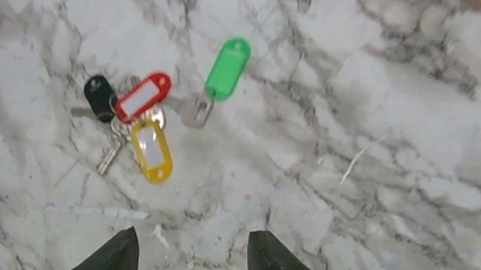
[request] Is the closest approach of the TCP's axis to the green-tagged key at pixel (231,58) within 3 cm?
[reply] No
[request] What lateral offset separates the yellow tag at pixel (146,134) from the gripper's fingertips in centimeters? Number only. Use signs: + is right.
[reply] -3.8
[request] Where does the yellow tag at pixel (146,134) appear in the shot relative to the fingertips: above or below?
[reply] Above
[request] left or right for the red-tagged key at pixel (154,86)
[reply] left
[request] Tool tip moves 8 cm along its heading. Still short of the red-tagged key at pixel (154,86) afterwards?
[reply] Yes
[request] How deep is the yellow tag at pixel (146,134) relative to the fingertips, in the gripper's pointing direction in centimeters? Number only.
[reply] 15.1
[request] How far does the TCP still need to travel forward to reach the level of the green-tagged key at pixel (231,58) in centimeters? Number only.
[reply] 18.4
